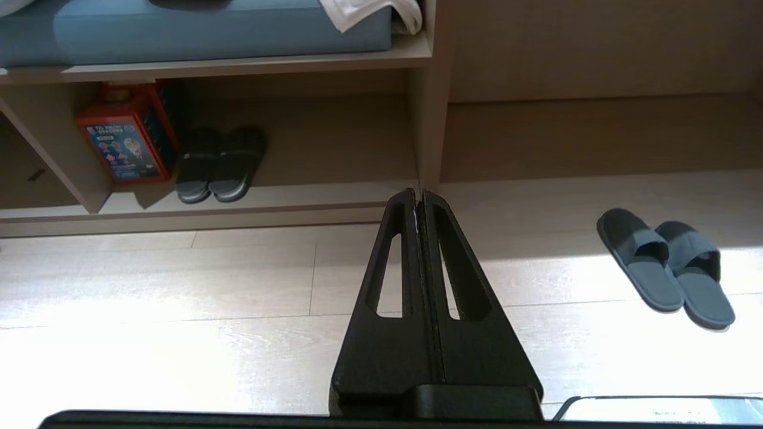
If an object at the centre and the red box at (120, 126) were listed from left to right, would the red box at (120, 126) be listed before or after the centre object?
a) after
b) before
b
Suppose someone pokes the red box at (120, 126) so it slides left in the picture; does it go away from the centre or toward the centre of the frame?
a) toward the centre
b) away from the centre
b
